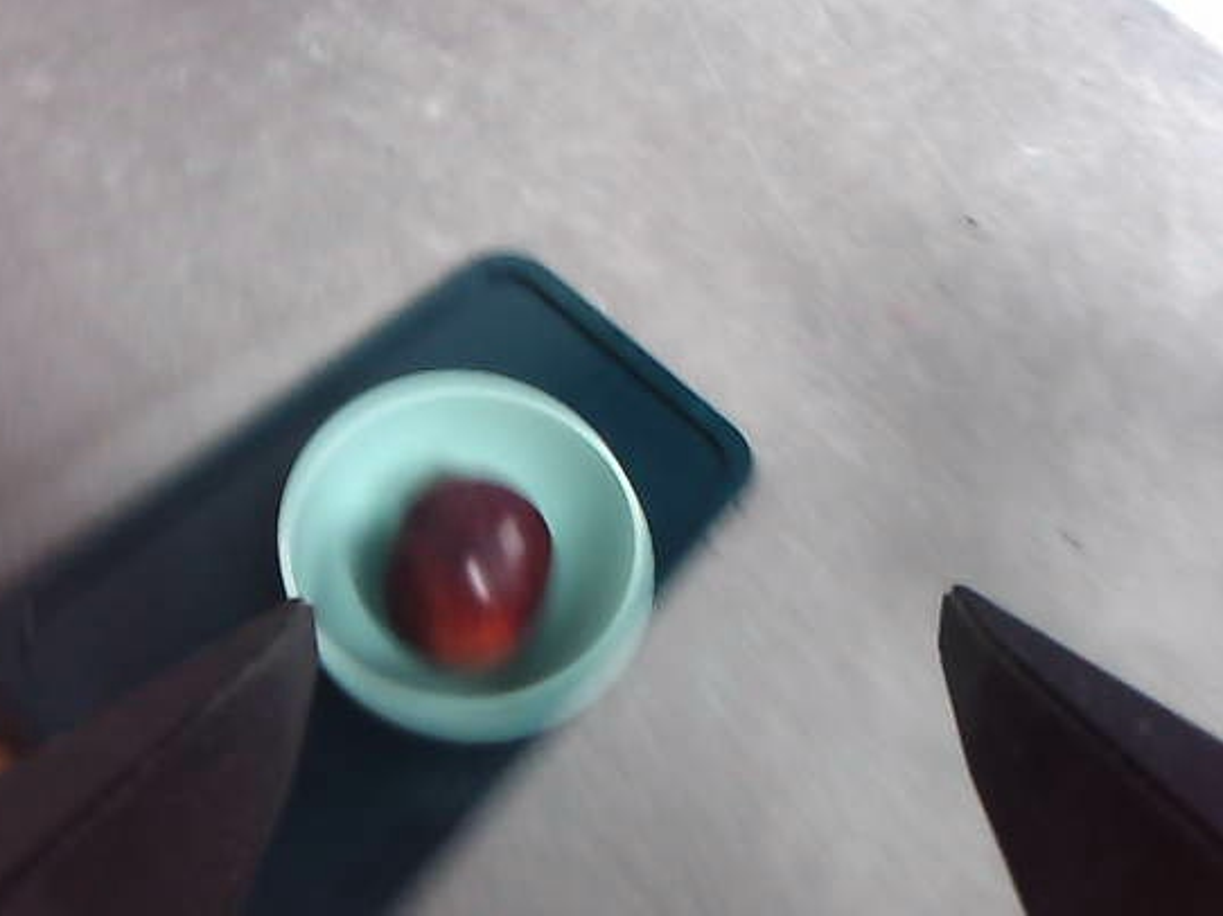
the tray located at (639, 400) vs the plum located at (470, 569) closest: plum
the plum located at (470, 569) width, estimated (centimeters): 5.6
